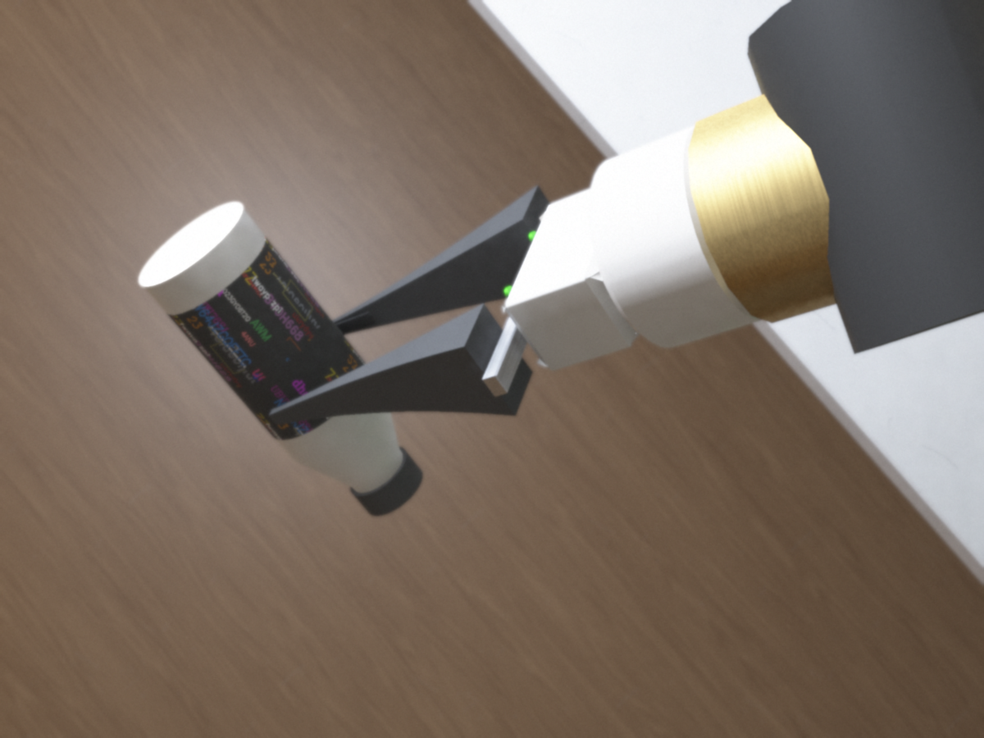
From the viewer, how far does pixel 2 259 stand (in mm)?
1476

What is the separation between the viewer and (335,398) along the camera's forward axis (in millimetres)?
514

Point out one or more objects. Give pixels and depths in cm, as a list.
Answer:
- bottle [276, 351]: 52.6 cm

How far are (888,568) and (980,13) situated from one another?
3.914ft

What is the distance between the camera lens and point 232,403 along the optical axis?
1.47 metres

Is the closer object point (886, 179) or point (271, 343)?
point (886, 179)

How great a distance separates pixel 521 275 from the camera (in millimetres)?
471

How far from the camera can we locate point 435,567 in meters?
1.46

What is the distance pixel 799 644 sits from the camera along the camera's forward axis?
146.5 centimetres

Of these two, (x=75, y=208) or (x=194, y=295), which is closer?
(x=194, y=295)

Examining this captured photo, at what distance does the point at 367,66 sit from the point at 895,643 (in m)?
0.86

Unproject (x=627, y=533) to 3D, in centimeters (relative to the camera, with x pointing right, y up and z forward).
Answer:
(14.8, -18.0, 147.1)

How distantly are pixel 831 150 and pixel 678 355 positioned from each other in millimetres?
1111

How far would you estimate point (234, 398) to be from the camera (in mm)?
1470

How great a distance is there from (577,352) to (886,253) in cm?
12.0

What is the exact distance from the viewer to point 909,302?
379 mm

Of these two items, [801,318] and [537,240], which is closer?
[537,240]

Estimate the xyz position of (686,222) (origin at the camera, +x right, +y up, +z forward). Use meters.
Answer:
(0.061, 0.046, 0.422)
